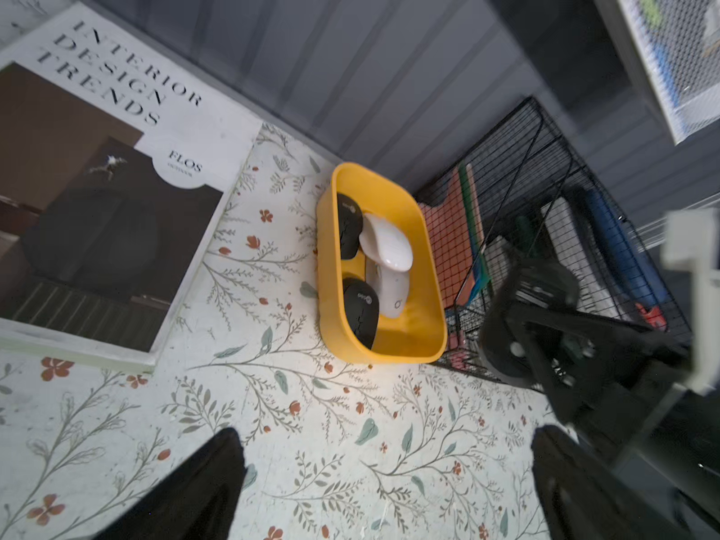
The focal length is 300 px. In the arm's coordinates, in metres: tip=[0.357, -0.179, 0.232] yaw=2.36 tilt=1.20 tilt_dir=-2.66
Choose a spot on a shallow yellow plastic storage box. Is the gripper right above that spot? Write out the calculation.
Shallow yellow plastic storage box: pixel (411, 336)
Going straight down, the gripper lands at: (210, 477)
Error right in the picture ≈ 0.199 m
Error up in the picture ≈ 0.156 m
Picture right, in the arm's axes = (cos(yaw), sin(yaw)) = (cos(2.36), sin(2.36)) = (-0.710, 0.704)
Picture up, in the arm's axes = (-sin(yaw), cos(yaw)) = (-0.704, -0.710)
Move = error right × picture right + error up × picture up = 0.199 × (-0.710, 0.704) + 0.156 × (-0.704, -0.710) = (-0.251, 0.029) m
Target = tip + move = (0.357, -0.179) + (-0.251, 0.029) = (0.106, -0.150) m
Length of the move = √((-0.251)² + 0.029²) = 0.253 m
Lined up (within 0.02 m)? 0.253 ≥ 0.02, so no
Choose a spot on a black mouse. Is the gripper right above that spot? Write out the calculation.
Black mouse: pixel (351, 222)
Going straight down, the gripper lands at: (210, 477)
Error right in the picture ≈ 0.079 m
Error up in the picture ≈ 0.266 m
Picture right, in the arm's axes = (cos(yaw), sin(yaw)) = (cos(2.36), sin(2.36)) = (-0.710, 0.704)
Picture up, in the arm's axes = (-sin(yaw), cos(yaw)) = (-0.704, -0.710)
Move = error right × picture right + error up × picture up = 0.079 × (-0.710, 0.704) + 0.266 × (-0.704, -0.710) = (-0.243, -0.133) m
Target = tip + move = (0.357, -0.179) + (-0.243, -0.133) = (0.114, -0.312) m
Length of the move = √((-0.243)² + (-0.133)²) = 0.277 m
Lined up (within 0.02 m)? 0.277 ≥ 0.02, so no
